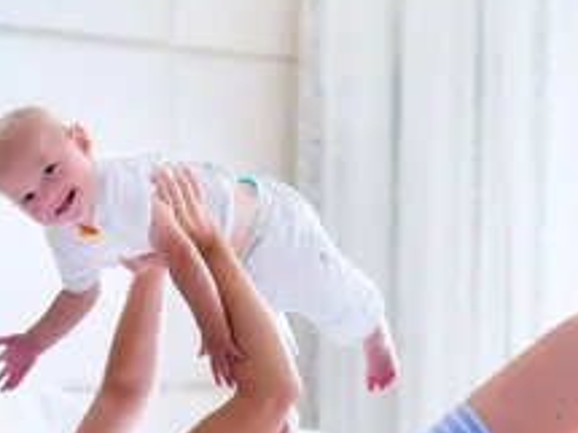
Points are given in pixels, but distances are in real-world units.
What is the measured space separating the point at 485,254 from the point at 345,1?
27.8 inches

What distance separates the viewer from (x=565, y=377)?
10.3ft

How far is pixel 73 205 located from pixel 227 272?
509 mm

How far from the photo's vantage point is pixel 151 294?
327 centimetres

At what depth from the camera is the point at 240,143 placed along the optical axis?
5.35 metres

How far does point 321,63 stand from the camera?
5.49 m

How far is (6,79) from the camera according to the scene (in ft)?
15.2

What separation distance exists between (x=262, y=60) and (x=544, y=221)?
2.59ft

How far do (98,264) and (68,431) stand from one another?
0.72 metres

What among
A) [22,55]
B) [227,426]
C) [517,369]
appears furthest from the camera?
[22,55]

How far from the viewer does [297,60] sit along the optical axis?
5.55 metres

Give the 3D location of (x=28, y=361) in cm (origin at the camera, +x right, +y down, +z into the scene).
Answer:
(-37, 21, 325)

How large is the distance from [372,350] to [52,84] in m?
1.40

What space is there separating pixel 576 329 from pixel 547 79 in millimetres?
2092

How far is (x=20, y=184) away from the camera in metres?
3.07

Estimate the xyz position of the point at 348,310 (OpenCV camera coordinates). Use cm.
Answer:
(9, 14, 350)

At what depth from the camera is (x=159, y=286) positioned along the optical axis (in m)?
3.29

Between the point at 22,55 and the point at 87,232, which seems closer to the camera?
the point at 87,232

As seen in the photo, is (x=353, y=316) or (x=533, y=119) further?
(x=533, y=119)

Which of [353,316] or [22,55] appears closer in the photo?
[353,316]

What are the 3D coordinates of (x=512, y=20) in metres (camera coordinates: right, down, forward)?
(0.52, -0.45, 5.26)

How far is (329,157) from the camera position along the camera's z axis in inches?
215

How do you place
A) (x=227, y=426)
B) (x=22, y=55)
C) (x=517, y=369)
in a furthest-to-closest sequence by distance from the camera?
(x=22, y=55), (x=517, y=369), (x=227, y=426)
